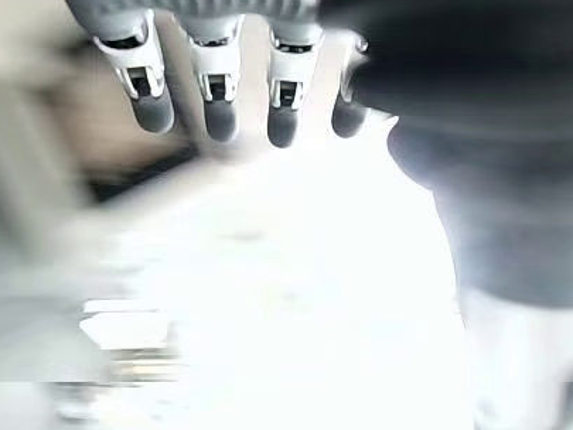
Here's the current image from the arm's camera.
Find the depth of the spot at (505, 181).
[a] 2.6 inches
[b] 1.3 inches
[a] 2.6 inches
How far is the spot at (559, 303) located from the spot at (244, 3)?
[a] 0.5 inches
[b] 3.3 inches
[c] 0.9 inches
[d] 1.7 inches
[b] 3.3 inches
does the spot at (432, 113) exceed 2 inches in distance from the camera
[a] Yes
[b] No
[a] Yes
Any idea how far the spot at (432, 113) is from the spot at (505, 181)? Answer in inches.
0.6 inches
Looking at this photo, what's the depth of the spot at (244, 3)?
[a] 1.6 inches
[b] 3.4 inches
[b] 3.4 inches
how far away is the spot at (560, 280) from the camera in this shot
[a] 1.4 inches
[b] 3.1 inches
[b] 3.1 inches
